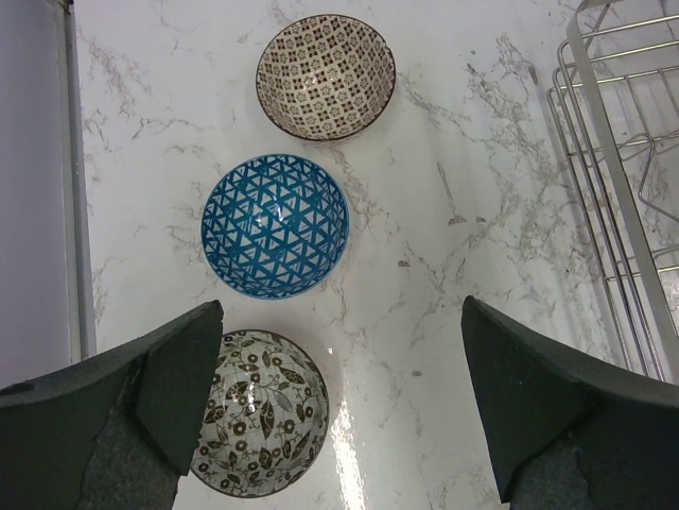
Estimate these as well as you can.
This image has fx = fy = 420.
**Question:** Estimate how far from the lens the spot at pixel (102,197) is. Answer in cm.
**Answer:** 40.4 cm

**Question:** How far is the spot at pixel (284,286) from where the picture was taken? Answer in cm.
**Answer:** 34.0 cm

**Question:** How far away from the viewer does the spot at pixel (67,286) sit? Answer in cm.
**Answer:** 44.2 cm

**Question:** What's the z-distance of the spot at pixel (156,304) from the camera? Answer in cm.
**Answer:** 38.0 cm

